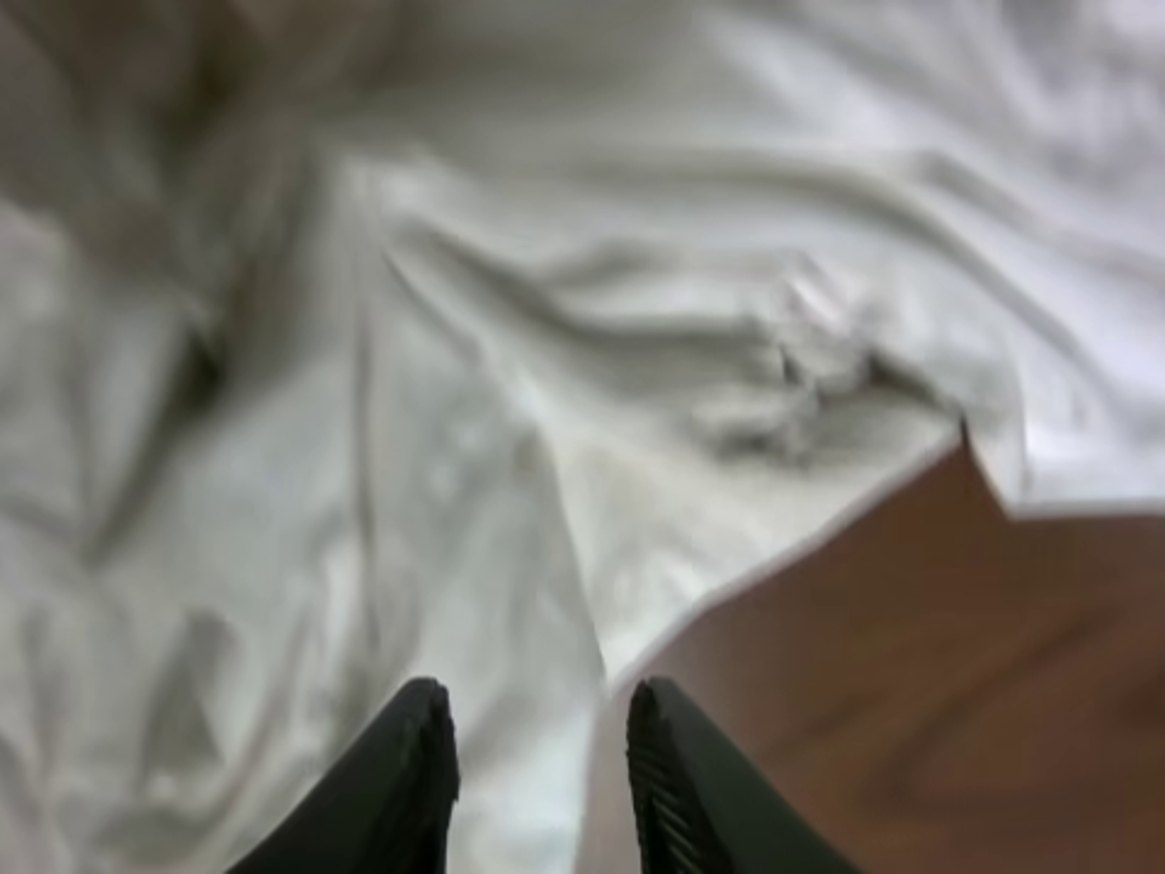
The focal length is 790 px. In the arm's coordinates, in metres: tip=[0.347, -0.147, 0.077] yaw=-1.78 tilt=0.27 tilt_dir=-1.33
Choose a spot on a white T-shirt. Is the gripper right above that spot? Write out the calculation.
White T-shirt: pixel (491, 365)
Where the gripper would land: (448, 474)
Gap right in the image ≈ 0.009 m
Gap up in the image ≈ 0.023 m
Image right, in the arm's axes = (cos(yaw), sin(yaw)) = (cos(-1.78), sin(-1.78)) = (-0.208, -0.978)
Image up, in the arm's axes = (-sin(yaw), cos(yaw)) = (0.978, -0.208)
Move = gap right × image right + gap up × image up = 0.009 × (-0.208, -0.978) + 0.023 × (0.978, -0.208) = (0.021, -0.014) m
New position = tip + move = (0.347, -0.147) + (0.021, -0.014) = (0.368, -0.161) m
Length of the move = √(0.021² + (-0.014)²) = 0.025 m
Lined up (within 0.02 m)? 0.025 ≥ 0.02, so no
